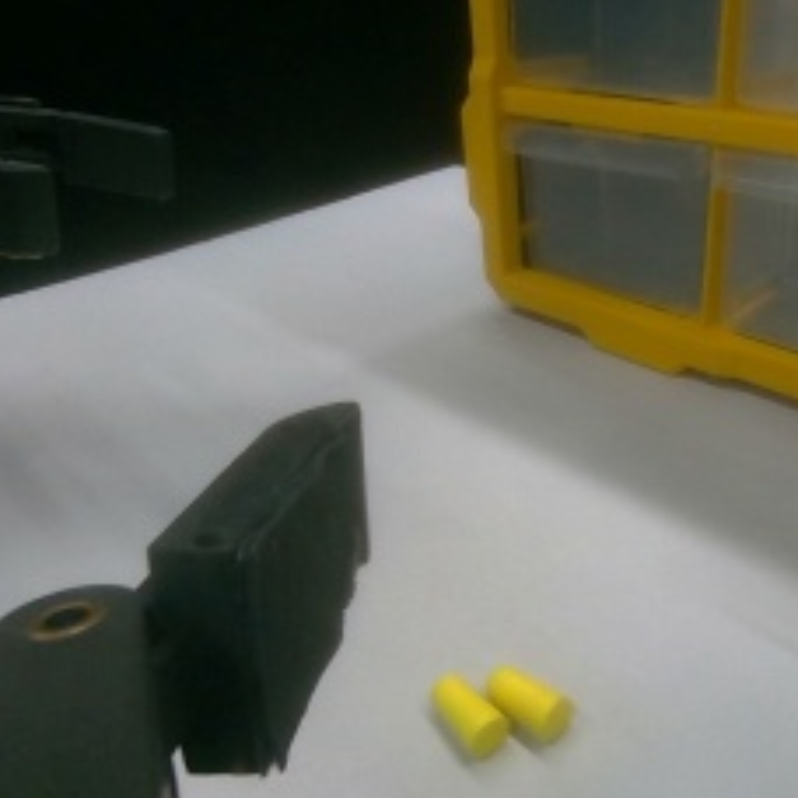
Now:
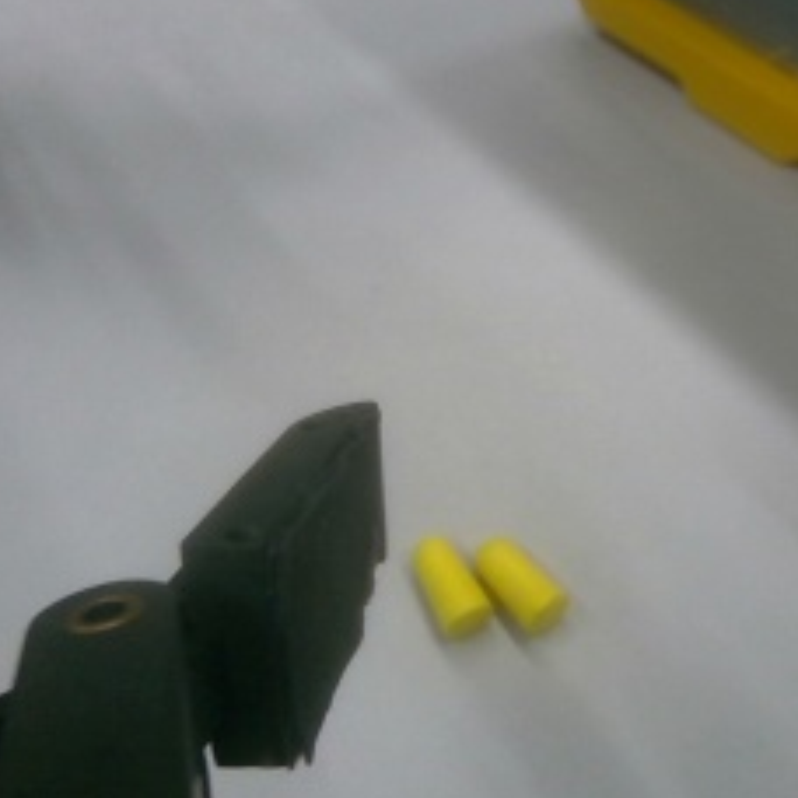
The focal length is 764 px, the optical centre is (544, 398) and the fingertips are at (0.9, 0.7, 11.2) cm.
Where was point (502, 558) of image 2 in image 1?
[508, 679]
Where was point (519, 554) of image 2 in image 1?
[522, 675]
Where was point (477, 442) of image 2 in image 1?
[469, 603]
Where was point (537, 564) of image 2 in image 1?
[538, 680]
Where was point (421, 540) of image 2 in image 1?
[437, 679]
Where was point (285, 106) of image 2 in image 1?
[265, 389]
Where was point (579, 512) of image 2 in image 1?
[566, 641]
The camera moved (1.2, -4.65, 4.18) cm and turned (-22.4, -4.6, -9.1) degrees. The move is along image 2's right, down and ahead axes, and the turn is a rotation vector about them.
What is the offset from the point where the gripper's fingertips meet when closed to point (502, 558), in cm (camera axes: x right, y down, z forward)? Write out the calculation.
In image 1: (508, 679)
Lens distortion: small
With the camera's turn undone = (508, 679) rotated by (22.4, 4.6, 9.1) degrees = (552, 366)
Parallax in y = 366 - 558 = -192 px
Pixels from centre = 366 - 398 = -32 px
Depth = (focal length * move down - pixels from centre * move ahead) / parallax = (764 * (-4.65) - (-32) * 4.18) / (-192) = (-3552.6 - (-133.76)) / (-192) = -3418.84 / (-192) = 17.8 cm
Right of the camera = (x - centre x) * depth / focal length = (502 - 544) * 17.8 / 764 = -1.0 cm
Down from the camera = (y - centre y) * depth / focal length = (558 - 398) * 17.8 / 764 = 3.7 cm
Offset = (right, down, depth) - fingertips = (-1.0, 3.7, 17.8) - (0.9, 0.7, 11.2) = (-1.9, 3.0, 6.6) cm
Between the fingers? no
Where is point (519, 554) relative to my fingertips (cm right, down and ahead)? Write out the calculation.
In image 1: (522, 675)
Lens distortion: small
With the camera's turn undone = (522, 675) rotated by (22.4, 4.6, 9.1) degrees = (565, 364)
Parallax in y = 364 - 554 = -190 px
Pixels from centre = 364 - 398 = -34 px
Depth = (focal length * move down - pixels from centre * move ahead) / parallax = (764 * (-4.65) - (-34) * 4.18) / (-190) = (-3552.6 - (-142.12)) / (-190) = -3410.48 / (-190) = 17.9 cm
Right of the camera = (x - centre x) * depth / focal length = (519 - 544) * 17.9 / 764 = -0.6 cm
Down from the camera = (y - centre y) * depth / focal length = (554 - 398) * 17.9 / 764 = 3.7 cm
Offset = (right, down, depth) - fingertips = (-0.6, 3.7, 17.9) - (0.9, 0.7, 11.2) = (-1.5, 3.0, 6.7) cm
Between the fingers? no
